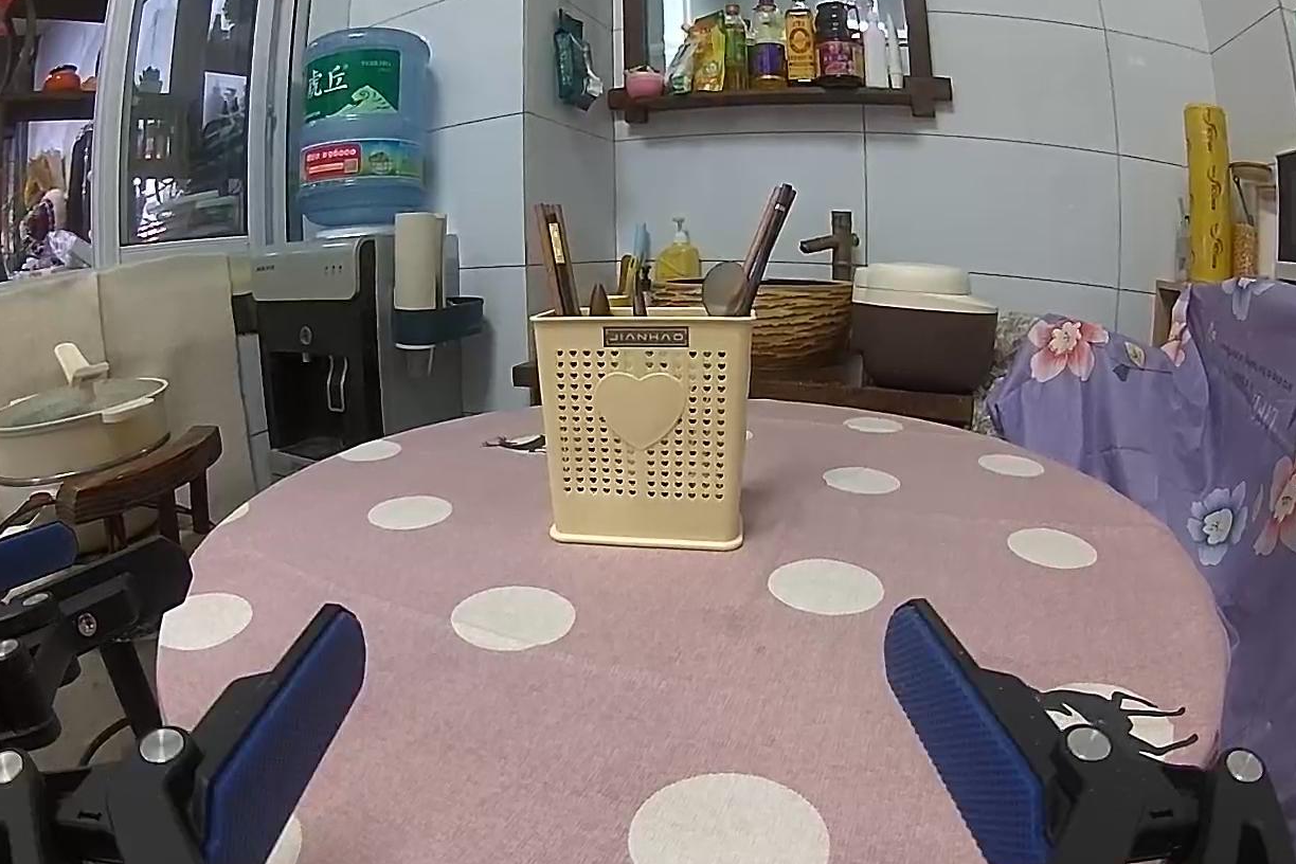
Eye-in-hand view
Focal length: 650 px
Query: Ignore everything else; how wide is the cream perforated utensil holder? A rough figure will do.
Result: Probably around 131 mm.
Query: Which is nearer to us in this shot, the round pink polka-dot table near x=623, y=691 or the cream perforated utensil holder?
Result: The nearer one is the round pink polka-dot table.
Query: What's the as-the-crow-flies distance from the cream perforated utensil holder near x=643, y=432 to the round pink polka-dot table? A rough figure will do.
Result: They're about 178 mm apart.
